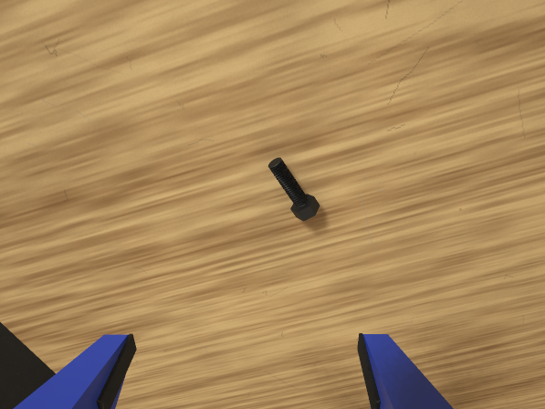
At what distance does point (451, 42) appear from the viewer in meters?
0.158

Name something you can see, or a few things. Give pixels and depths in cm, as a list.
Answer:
- bolt [291, 186]: 18.3 cm

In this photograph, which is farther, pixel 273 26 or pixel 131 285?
pixel 131 285

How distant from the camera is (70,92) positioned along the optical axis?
0.166 m

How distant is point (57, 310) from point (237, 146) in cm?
16.7

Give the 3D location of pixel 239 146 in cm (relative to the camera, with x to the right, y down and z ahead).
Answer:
(-1.6, -2.9, 18.2)

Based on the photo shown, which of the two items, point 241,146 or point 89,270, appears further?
point 89,270

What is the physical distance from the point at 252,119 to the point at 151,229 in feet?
0.283

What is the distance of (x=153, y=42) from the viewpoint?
15.6 cm

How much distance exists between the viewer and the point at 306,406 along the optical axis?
310mm

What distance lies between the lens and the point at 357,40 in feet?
0.516

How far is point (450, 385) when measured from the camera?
299 millimetres

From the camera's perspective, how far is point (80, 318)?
245mm

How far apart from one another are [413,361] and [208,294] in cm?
16.6

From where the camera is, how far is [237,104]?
17.1 cm

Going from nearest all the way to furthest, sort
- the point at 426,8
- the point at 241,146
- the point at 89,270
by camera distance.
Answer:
the point at 426,8
the point at 241,146
the point at 89,270

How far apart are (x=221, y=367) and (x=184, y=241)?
12.0 cm

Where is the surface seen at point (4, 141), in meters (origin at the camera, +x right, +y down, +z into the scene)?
(-0.128, -0.030, 0.178)
